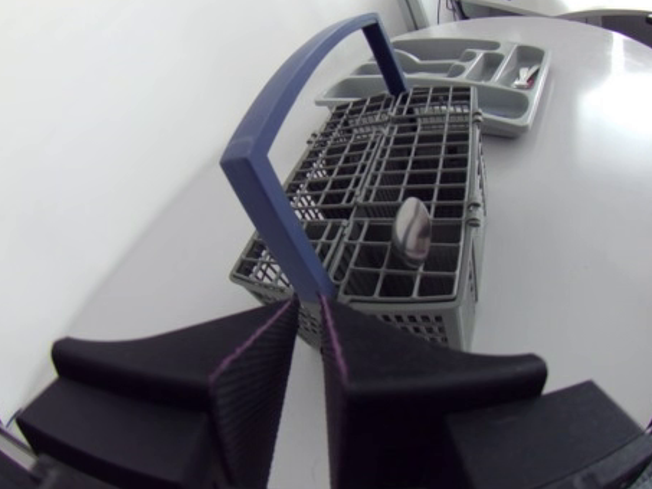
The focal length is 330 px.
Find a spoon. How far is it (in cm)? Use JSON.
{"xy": [412, 229], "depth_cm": 15.4}
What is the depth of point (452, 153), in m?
0.21
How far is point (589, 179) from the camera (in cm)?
26.9
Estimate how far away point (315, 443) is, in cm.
21.4
